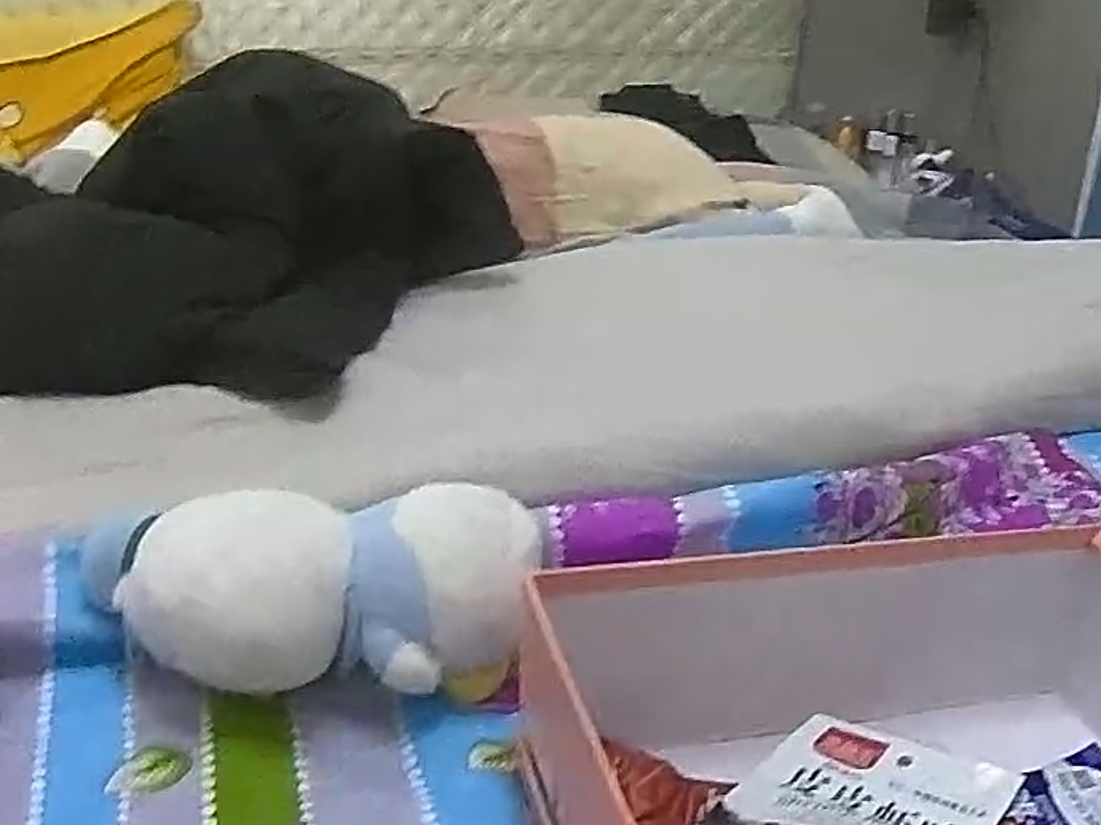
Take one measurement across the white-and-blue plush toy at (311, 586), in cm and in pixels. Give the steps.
Real size ≈ 9.8 cm
Edge pixels: (308, 682), (314, 499)
Size in pixels = √((314 - 308)² + (682 - 499)²) = 183 px
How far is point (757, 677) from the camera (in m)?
0.631
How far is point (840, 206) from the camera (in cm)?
141.4
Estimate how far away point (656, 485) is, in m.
0.811
